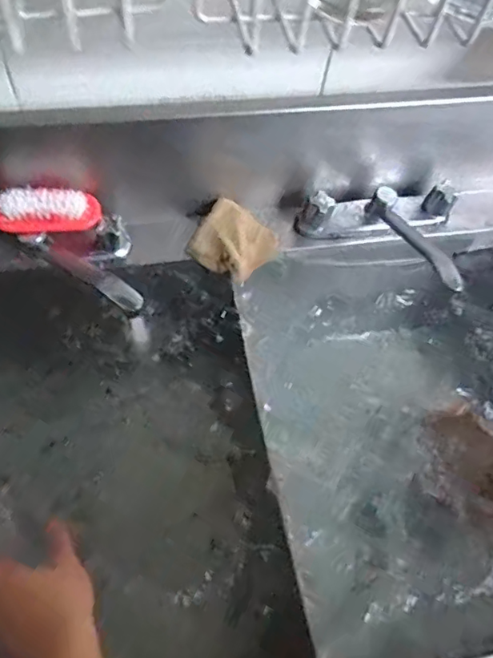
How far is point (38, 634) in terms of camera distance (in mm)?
536

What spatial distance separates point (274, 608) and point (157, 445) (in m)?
0.207

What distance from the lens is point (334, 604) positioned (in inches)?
24.77

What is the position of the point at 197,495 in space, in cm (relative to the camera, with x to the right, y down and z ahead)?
(-5.7, 18.2, 64.7)

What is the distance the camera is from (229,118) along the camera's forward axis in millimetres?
665

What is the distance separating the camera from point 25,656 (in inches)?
20.86

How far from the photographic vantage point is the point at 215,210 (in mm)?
772

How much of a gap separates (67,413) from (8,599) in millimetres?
186

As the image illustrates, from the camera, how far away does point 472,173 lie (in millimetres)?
866

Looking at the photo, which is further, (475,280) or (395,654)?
(475,280)

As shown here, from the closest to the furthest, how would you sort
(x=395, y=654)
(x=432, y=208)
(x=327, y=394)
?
(x=395, y=654) < (x=327, y=394) < (x=432, y=208)

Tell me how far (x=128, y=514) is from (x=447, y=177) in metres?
0.685

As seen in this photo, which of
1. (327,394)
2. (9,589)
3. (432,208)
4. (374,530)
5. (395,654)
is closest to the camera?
(9,589)

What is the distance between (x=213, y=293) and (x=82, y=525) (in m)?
0.322

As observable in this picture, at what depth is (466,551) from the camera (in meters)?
0.673

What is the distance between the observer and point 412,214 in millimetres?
845

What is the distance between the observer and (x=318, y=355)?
0.779 meters

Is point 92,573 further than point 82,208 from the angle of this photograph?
No

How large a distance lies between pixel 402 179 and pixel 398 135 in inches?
4.14

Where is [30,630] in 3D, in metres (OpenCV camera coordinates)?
(-0.198, 0.269, 0.538)

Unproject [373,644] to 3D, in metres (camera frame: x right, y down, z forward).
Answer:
(0.129, 0.315, 0.614)

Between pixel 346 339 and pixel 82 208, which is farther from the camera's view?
pixel 346 339

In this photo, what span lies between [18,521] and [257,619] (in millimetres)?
261
